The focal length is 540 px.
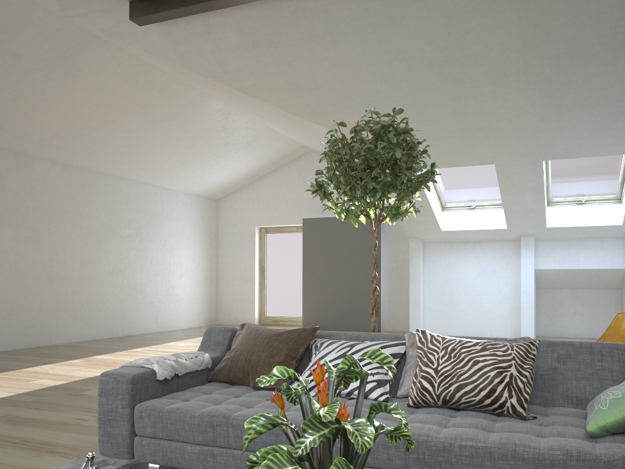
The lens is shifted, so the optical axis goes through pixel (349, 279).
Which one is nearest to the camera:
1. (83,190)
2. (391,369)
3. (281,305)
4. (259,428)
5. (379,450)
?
(259,428)

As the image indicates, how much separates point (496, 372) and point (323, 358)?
863 millimetres

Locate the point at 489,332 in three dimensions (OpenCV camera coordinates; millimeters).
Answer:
(2346, 890, 9090)

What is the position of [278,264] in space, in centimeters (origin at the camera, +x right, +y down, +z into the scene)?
(-156, -32, 1175)

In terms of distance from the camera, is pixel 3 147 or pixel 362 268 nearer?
pixel 3 147

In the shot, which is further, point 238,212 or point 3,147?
point 238,212

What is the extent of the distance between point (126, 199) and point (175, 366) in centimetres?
771

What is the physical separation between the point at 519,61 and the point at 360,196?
123 inches

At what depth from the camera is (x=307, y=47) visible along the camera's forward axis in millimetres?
5539

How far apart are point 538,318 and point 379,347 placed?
761 cm

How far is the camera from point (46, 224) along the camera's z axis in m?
8.07

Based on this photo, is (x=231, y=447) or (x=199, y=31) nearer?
(x=231, y=447)

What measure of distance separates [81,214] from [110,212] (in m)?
0.61

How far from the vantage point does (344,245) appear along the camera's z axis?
10.6 metres

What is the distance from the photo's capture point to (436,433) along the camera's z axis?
200 centimetres

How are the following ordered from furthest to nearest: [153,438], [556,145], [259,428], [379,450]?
[556,145] → [153,438] → [379,450] → [259,428]

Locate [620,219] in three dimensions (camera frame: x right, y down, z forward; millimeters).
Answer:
(4007, -888, 8028)

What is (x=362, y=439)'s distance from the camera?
1.08 meters

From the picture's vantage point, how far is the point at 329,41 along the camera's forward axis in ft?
17.8

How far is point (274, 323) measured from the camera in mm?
11740

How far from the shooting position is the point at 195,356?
293 centimetres

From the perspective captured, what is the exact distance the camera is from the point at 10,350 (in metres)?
7.48

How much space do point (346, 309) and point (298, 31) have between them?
6.08 meters
